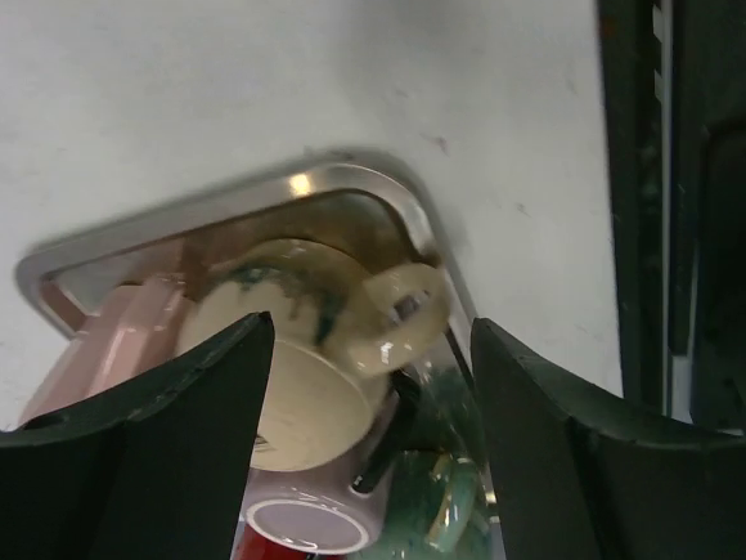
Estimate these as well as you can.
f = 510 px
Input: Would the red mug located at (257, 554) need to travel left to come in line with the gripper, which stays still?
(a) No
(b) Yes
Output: a
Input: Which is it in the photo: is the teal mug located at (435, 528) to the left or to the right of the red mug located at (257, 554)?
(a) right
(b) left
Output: a
